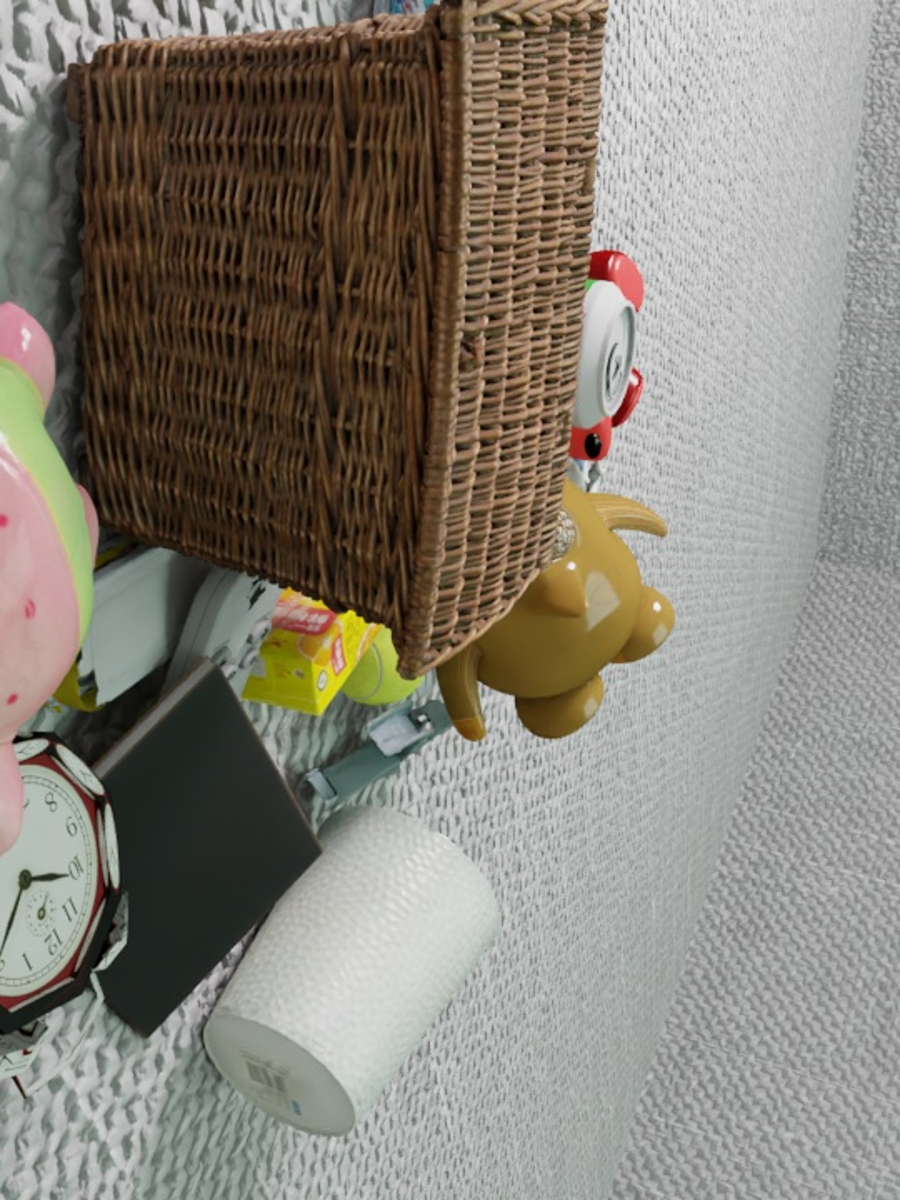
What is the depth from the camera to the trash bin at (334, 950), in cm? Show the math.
Opposite edges: (443, 835), (259, 1109)
True span across the line of sight ≈ 20.1 cm
Span in pixels = √((443 − 259)² + (1109 − 835)²) = 330 px
Focal length ≈ 1530 px
Distance = focal length × true span / span in pixels = 1530 × 20.1 / 330 = 93.2 cm
